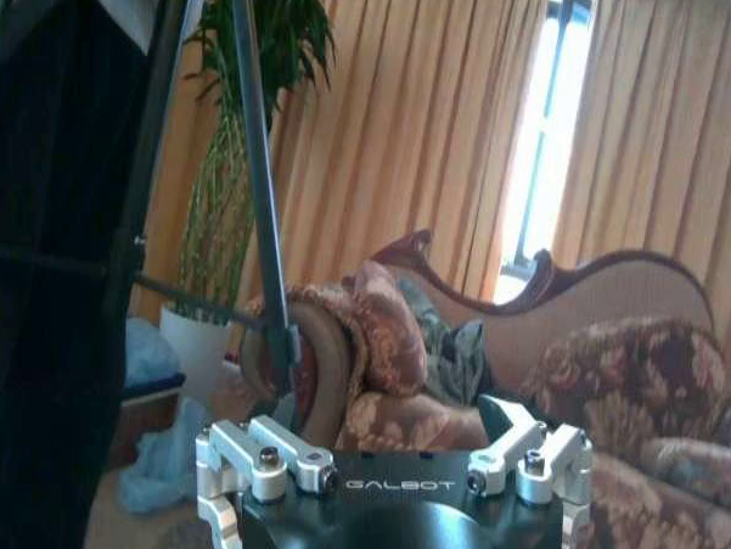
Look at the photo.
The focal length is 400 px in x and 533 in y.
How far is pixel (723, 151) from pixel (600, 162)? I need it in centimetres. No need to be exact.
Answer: Around 70 cm.
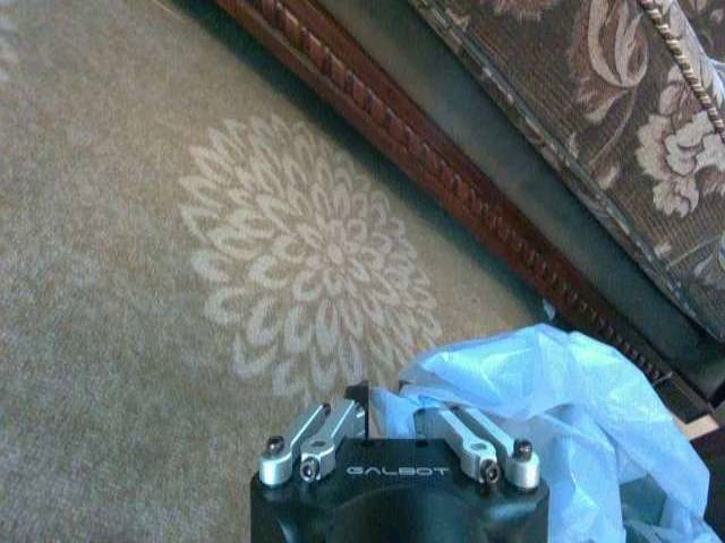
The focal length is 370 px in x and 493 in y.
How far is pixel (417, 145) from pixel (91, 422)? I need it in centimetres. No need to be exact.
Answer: Around 52 cm.
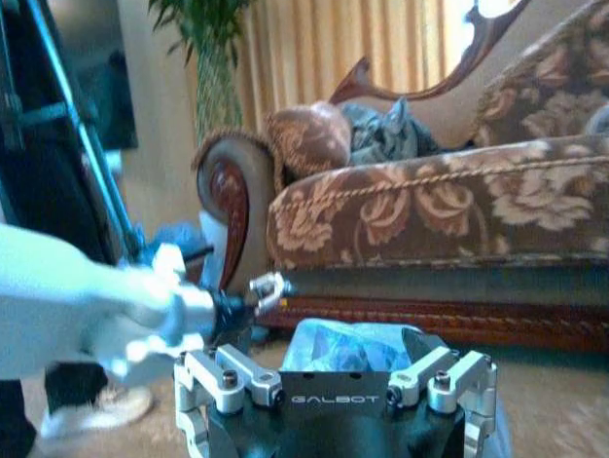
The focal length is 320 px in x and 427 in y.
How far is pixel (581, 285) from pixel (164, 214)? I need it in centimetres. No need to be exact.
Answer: Around 267 cm.
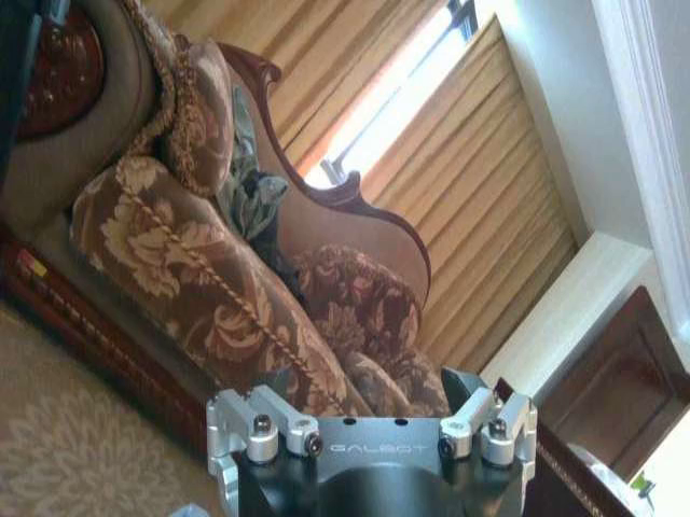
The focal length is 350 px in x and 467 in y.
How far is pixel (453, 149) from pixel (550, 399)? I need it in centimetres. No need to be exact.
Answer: Around 149 cm.
